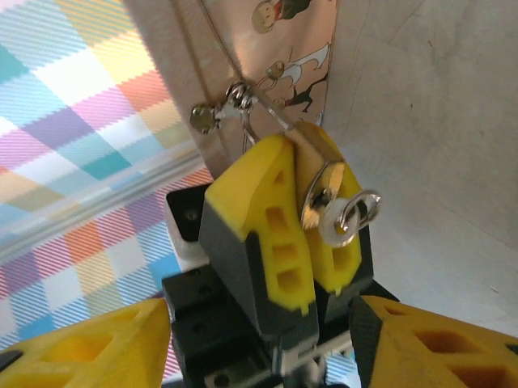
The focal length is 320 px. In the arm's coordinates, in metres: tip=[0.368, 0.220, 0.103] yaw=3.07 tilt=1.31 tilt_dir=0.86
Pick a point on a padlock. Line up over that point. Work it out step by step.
Padlock: at (314, 149)
Where the gripper would land: (516, 190)
Error right in the image ≈ -0.039 m
Error up in the image ≈ 0.000 m
Image right, in the arm's axes = (cos(yaw), sin(yaw)) = (cos(3.07), sin(3.07)) = (-0.997, 0.072)
Image up, in the arm's axes = (-sin(yaw), cos(yaw)) = (-0.072, -0.997)
Move = error right * image right + error up * image up = -0.039 * (-0.997, 0.072) + 0.000 * (-0.072, -0.997) = (0.039, -0.003) m
New position = tip + move = (0.368, 0.220) + (0.039, -0.003) = (0.407, 0.217) m
Length of the move = sqrt(0.039^2 + (-0.003)^2) = 0.039 m
Lined up to begin with (within 0.02 m)? 0.039 >= 0.02, so no
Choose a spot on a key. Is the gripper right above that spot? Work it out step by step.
Key: at (333, 217)
Where the gripper would land: (516, 190)
Error right in the image ≈ -0.018 m
Error up in the image ≈ -0.007 m
Image right, in the arm's axes = (cos(yaw), sin(yaw)) = (cos(3.07), sin(3.07)) = (-0.997, 0.072)
Image up, in the arm's axes = (-sin(yaw), cos(yaw)) = (-0.072, -0.997)
Move = error right * image right + error up * image up = -0.018 * (-0.997, 0.072) + (-0.007) * (-0.072, -0.997) = (0.018, 0.006) m
New position = tip + move = (0.368, 0.220) + (0.018, 0.006) = (0.386, 0.226) m
Length of the move = sqrt(0.018^2 + 0.006^2) = 0.019 m
Lined up (within 0.02 m)? 0.019 < 0.02, so yes
